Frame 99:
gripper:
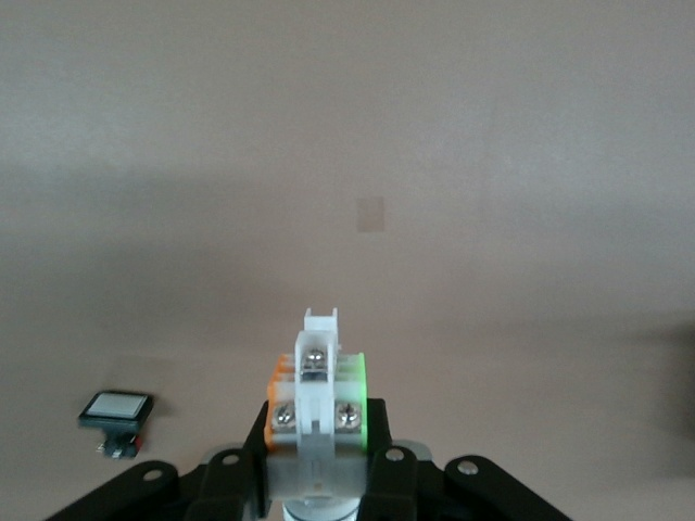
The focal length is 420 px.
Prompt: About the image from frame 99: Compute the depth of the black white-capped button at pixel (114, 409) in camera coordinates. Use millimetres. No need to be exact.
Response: 364

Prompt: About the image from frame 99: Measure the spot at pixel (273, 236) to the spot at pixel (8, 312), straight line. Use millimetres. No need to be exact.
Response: 241

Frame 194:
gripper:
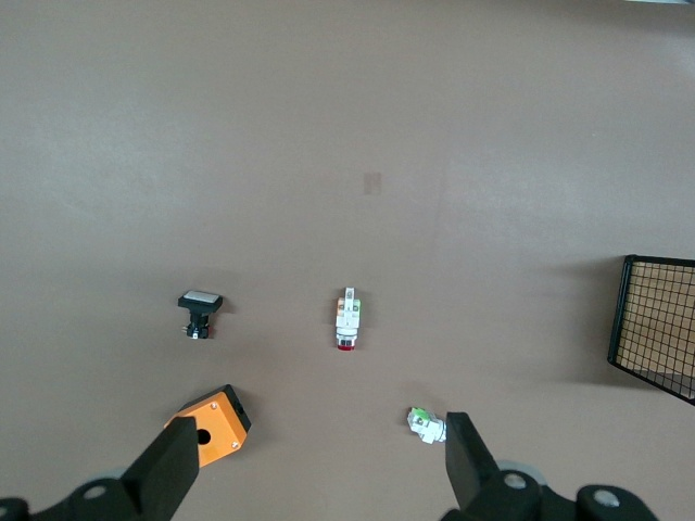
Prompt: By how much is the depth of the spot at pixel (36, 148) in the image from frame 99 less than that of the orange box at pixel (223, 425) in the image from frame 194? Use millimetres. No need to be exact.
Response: 198

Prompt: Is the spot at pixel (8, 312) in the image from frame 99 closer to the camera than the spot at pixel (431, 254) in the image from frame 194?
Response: Yes

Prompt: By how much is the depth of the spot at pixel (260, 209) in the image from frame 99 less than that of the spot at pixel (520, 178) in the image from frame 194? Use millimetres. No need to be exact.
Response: 223

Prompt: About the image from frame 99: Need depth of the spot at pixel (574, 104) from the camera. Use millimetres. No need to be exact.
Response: 346

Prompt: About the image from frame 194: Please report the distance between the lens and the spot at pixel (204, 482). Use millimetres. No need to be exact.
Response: 606

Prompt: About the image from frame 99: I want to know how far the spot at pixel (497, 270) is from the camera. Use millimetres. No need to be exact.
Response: 376

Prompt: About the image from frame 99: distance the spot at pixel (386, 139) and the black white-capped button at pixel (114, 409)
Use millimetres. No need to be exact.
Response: 328

